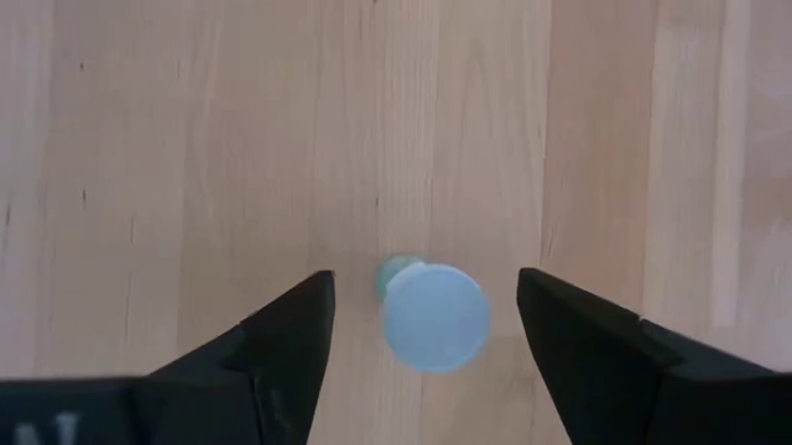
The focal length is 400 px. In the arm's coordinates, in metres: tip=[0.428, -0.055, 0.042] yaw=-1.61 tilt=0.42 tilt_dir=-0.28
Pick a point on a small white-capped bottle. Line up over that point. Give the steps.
Small white-capped bottle: pixel (431, 314)
Where the gripper would land: (435, 289)
Gap right in the picture: about -0.003 m
Gap up in the picture: about -0.005 m
Picture right, in the arm's axes = (cos(yaw), sin(yaw)) = (cos(-1.61), sin(-1.61)) = (-0.039, -0.999)
Picture up, in the arm's axes = (-sin(yaw), cos(yaw)) = (0.999, -0.039)
Move = gap right * picture right + gap up * picture up = -0.003 * (-0.039, -0.999) + (-0.005) * (0.999, -0.039) = (-0.005, 0.003) m
New position = tip + move = (0.428, -0.055) + (-0.005, 0.003) = (0.423, -0.052) m
Length of the move = sqrt((-0.005)^2 + 0.003^2) = 0.006 m
Lined up already (within 0.02 m)? 0.006 < 0.02, so yes
